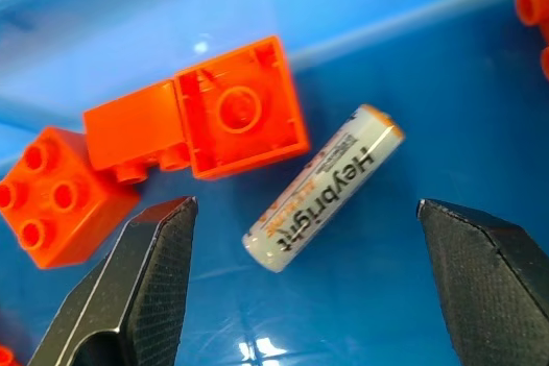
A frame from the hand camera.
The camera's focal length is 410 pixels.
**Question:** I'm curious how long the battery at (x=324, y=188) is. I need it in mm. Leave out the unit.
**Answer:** 52

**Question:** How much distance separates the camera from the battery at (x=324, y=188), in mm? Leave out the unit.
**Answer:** 111

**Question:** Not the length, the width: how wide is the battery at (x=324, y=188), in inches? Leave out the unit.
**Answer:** 0.6

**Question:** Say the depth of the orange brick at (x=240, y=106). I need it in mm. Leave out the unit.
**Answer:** 111

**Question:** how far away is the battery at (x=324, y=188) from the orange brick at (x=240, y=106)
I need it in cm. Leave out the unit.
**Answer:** 3.1

